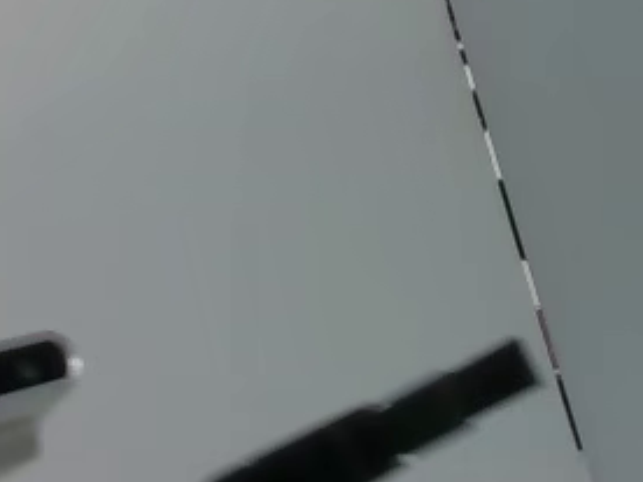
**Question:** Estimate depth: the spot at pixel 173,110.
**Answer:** 96.0 cm

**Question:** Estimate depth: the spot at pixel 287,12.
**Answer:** 99.6 cm

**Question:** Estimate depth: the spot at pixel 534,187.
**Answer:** 98.2 cm

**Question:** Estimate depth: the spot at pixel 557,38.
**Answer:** 91.3 cm

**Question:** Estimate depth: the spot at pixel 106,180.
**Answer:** 93.9 cm

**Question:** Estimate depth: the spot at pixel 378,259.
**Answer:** 98.9 cm

